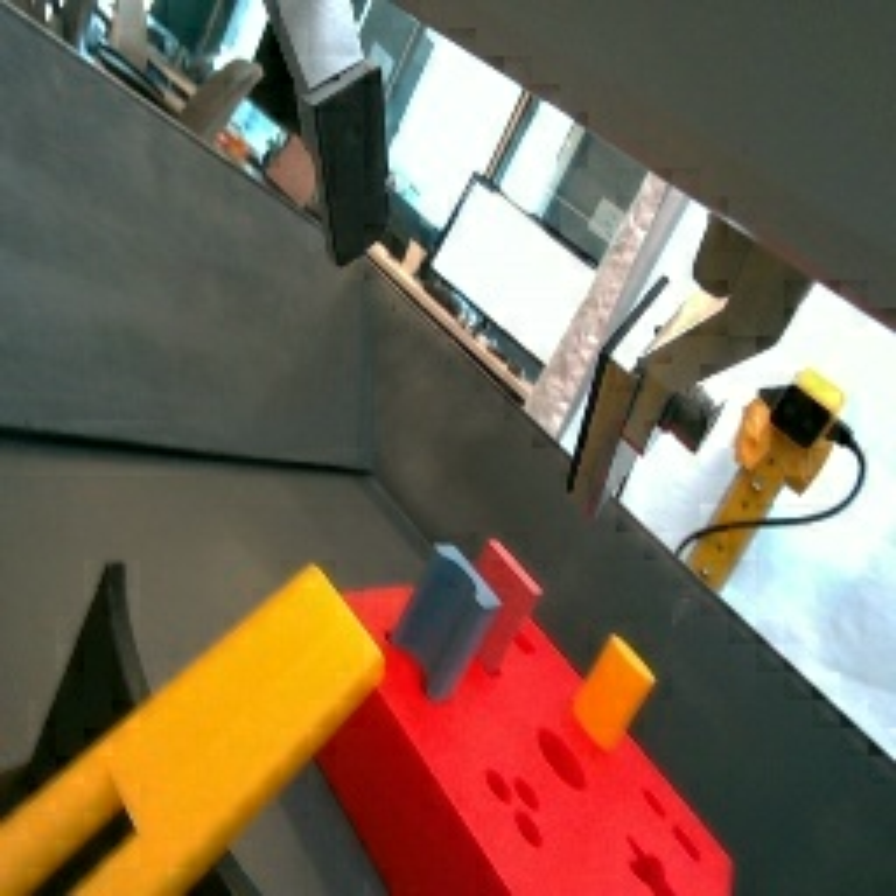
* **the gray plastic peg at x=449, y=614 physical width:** 0.041 m
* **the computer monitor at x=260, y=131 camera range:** 3.767 m
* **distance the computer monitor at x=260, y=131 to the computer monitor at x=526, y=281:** 2.352 m
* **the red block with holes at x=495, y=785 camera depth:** 0.280 m
